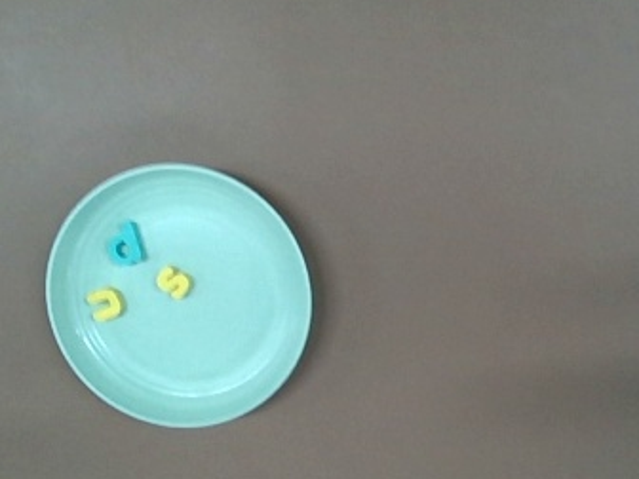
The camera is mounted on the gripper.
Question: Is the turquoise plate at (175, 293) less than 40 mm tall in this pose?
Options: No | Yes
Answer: Yes

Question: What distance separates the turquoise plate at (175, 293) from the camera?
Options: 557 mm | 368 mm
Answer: 557 mm

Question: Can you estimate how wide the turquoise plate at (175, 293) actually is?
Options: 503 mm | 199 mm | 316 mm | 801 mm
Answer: 199 mm

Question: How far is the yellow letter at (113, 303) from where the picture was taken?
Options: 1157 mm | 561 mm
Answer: 561 mm

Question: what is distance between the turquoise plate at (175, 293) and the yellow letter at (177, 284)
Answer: 8 mm.

